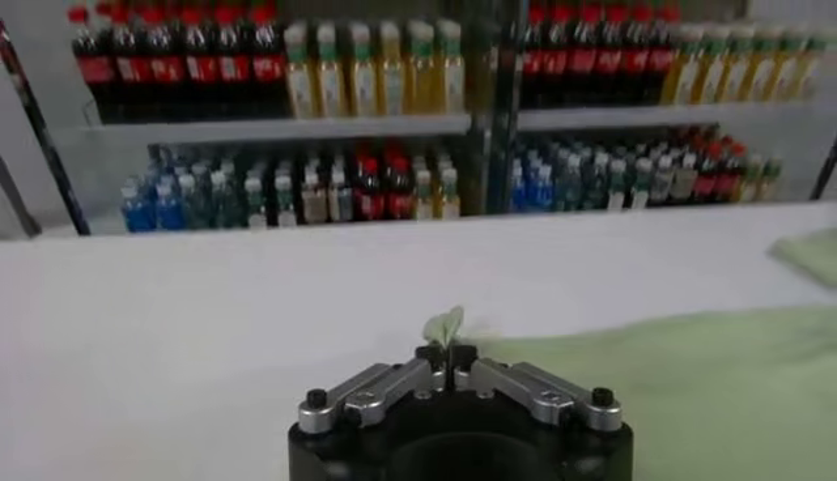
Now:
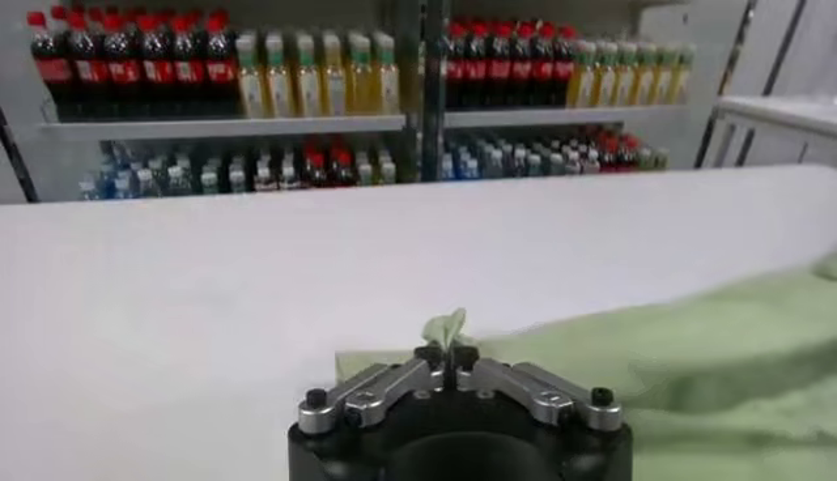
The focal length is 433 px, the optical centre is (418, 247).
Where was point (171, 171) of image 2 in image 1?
[215, 177]
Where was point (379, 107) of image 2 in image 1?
[442, 107]
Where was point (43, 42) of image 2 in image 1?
[85, 39]
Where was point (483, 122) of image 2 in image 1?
[560, 123]
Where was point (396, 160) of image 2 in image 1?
[458, 165]
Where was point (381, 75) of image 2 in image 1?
[444, 70]
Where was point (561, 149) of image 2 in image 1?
[649, 154]
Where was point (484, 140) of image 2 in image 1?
[558, 142]
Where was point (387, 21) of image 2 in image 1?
[453, 7]
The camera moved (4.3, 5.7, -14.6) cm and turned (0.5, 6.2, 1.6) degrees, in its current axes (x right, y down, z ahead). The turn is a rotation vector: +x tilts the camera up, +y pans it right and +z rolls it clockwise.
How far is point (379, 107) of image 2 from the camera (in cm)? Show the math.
Match in image 1: (442, 107)
Lens distortion: small
Without the rotation = (442, 107) rotated by (-0.5, -6.2, -1.6) degrees = (391, 111)
Disparity in x = 391 - 379 = 12 px
Pixels from centre = 391 - 418 = -27 px
Depth = (focal length * move right - pixels from centre * move ahead) / disparity = (433 * 4.3 - (-27) * (-14.6)) / 12 = (1861.9 - 394.2) / 12 = 1467.7 / 12 = 122.3 cm
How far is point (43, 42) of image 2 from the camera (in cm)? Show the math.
Match in image 1: (85, 39)
Lens distortion: small
Without the rotation = (85, 39) rotated by (-0.5, -6.2, -1.6) degrees = (-1, 34)
Disparity in x = -1 - 43 = -44 px
Pixels from centre = -1 - 418 = -419 px
Depth = (focal length * move right - pixels from centre * move ahead) / disparity = (433 * 4.3 - (-419) * (-14.6)) / (-44) = (1861.9 - 6117.4) / (-44) = -4255.5 / (-44) = 96.7 cm
